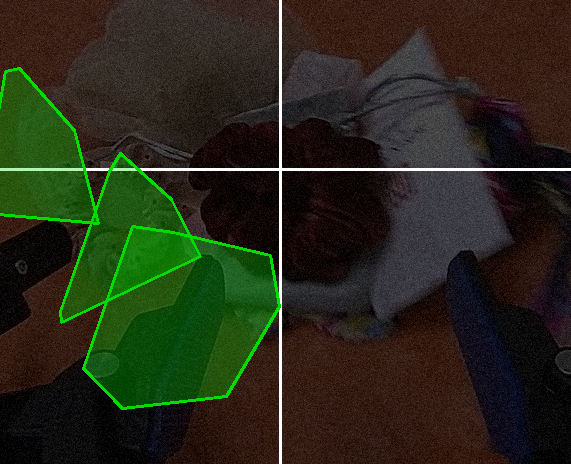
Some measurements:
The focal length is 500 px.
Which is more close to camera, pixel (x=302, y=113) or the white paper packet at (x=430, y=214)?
The white paper packet at (x=430, y=214).
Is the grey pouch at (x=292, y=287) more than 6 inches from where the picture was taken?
Yes.
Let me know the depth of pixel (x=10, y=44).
16.1 inches.
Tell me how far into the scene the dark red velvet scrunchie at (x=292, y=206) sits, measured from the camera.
8.0 inches.
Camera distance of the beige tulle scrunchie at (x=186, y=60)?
8.7 inches.
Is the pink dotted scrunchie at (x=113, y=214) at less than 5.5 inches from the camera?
No.
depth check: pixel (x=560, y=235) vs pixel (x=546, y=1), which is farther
Pixel (x=546, y=1).
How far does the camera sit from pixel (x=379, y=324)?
7.9 inches.
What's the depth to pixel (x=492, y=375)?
3.5 inches.
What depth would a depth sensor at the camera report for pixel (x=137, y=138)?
10.2 inches.
